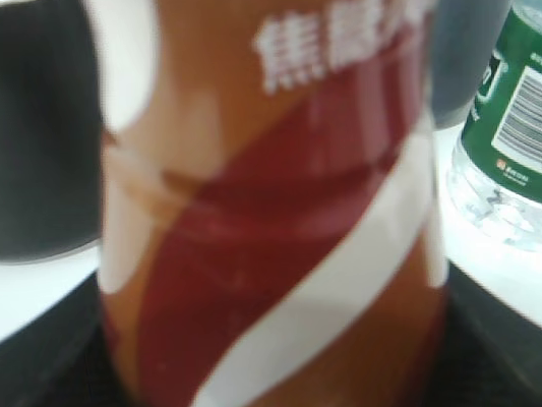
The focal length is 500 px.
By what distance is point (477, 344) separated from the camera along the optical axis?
3.07 inches

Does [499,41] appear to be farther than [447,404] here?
Yes

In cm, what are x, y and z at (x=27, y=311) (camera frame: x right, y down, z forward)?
(-7.0, 3.1, 14.9)

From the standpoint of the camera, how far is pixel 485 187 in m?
0.17

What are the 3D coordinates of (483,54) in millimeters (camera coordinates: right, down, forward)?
(87, -61, 200)

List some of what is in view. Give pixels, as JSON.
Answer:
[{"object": "label", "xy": [269, 209]}]

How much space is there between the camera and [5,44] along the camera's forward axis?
4.63 inches

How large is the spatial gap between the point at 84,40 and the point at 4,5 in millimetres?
24

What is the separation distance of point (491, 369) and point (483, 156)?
10.4 centimetres

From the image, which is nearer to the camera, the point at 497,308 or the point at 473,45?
the point at 497,308

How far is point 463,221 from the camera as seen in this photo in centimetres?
18.3

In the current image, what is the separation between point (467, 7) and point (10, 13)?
0.505 feet

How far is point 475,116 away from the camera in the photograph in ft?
0.54

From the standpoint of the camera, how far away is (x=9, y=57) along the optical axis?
0.12 meters

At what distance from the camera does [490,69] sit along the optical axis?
15.4 centimetres

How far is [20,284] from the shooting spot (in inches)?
6.11
